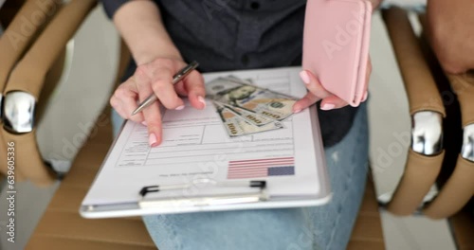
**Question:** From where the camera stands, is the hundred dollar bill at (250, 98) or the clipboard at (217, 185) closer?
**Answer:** the clipboard

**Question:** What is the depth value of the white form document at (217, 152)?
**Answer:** 797 millimetres

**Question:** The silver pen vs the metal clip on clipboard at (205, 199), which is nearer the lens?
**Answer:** the metal clip on clipboard

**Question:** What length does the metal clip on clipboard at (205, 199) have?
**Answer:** 119 millimetres

